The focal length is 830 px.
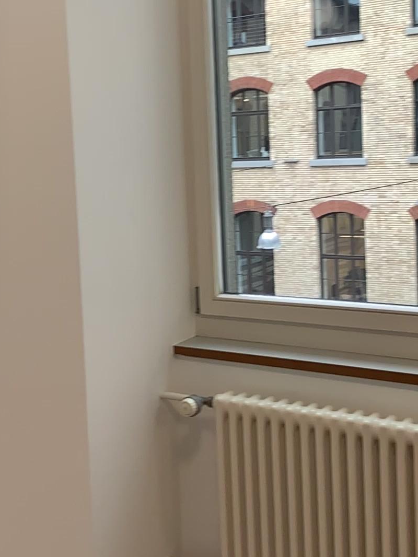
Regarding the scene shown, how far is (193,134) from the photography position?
8.49 ft

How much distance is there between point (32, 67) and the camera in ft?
7.45

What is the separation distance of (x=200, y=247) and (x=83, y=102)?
670mm

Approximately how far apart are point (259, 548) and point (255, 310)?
71 cm

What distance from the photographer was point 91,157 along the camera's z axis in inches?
89.4

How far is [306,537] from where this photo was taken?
2.46 m

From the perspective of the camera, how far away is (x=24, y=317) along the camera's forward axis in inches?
96.1

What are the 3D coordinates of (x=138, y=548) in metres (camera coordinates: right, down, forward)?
(-0.21, 0.81, 2.58)

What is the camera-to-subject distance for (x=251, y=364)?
8.62ft

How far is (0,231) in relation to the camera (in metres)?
2.44

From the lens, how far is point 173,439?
2671 mm

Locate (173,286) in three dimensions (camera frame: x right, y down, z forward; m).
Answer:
(-0.11, 0.02, 2.68)

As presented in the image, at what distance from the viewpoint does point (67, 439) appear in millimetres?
2398

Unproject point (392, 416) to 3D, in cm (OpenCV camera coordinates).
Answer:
(50, 37, 231)
